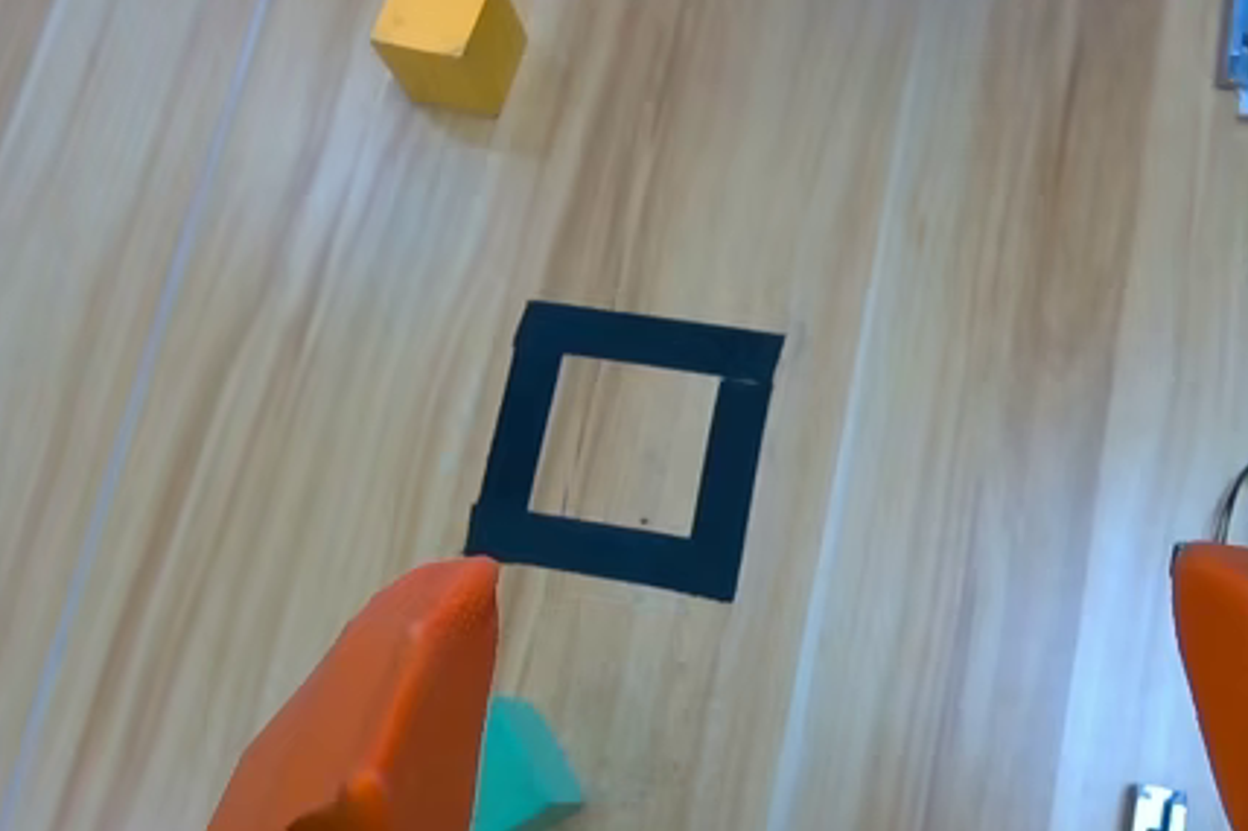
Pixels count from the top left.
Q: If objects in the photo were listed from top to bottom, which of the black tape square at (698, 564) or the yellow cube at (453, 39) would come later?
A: the black tape square
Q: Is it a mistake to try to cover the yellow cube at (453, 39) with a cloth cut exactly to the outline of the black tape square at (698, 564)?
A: no
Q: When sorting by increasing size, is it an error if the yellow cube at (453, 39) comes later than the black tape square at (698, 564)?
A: yes
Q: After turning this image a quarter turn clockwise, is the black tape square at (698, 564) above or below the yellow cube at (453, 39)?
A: below
